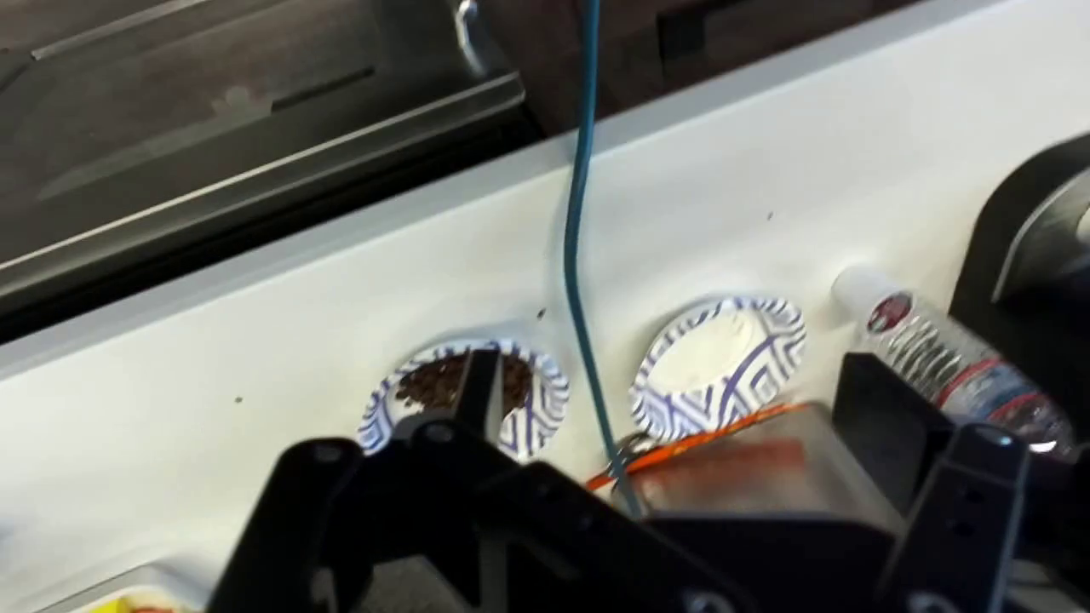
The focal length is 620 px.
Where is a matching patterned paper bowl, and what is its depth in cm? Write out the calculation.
Location: (736, 339)
Opposite edges: (630, 391), (805, 337)
Span in pixels = sqrt((805 - 630)^2 + (391 - 337)^2) = 183 px
Actual span ≈ 14.6 cm
Distance from the camera = focal length * actual span / span in pixels = 620 * 14.6 / 183 = 49.5 cm
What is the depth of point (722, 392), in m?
0.539
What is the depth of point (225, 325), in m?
0.372
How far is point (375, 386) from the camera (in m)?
0.438
